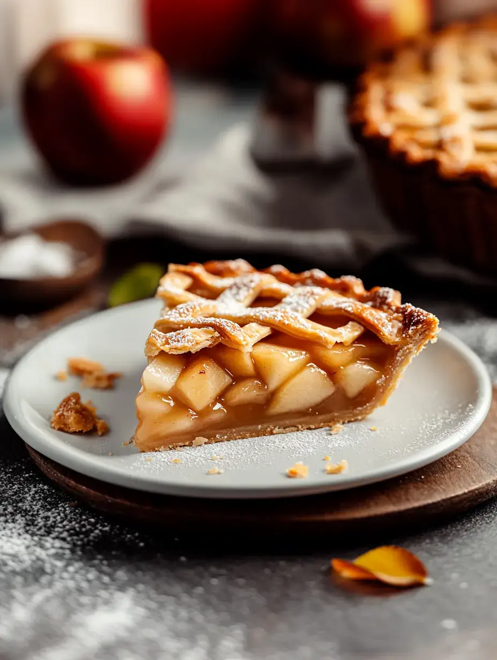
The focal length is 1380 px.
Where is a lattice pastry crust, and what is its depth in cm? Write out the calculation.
Location: (295, 295)
Opposite edges: (165, 305), (432, 316)
Size in the image = sqrt((432 - 165)**2 + (316 - 305)**2) = 267 px
True size ~ 10.3 cm
Distance = focal length * true size / size in the image = 1380 * 10.3 / 267 = 53.2 cm
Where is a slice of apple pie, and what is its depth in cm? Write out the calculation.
Location: (269, 352)
Opposite edges: (142, 376), (436, 326)
Size in the image = sqrt((436 - 142)**2 + (376 - 326)**2) = 298 px
True size ~ 11.2 cm
Distance = focal length * true size / size in the image = 1380 * 11.2 / 298 = 51.9 cm
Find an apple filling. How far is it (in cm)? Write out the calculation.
Location: (257, 389)
Opposite edges: (136, 409), (390, 369)
Size in the image = sqrt((390 - 136)**2 + (409 - 369)**2) = 257 px
True size ~ 9.6 cm
Distance = focal length * true size / size in the image = 1380 * 9.6 / 257 = 51.5 cm
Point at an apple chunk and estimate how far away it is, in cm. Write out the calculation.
Location: (302, 391)
Opposite edges: (266, 411), (328, 377)
Size in the image = sqrt((328 - 266)**2 + (411 - 377)**2) = 71 px
True size ~ 2.6 cm
Distance = focal length * true size / size in the image = 1380 * 2.6 / 71 = 50.5 cm
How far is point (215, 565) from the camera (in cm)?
45.3
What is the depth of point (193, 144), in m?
0.875
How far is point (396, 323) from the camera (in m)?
0.525
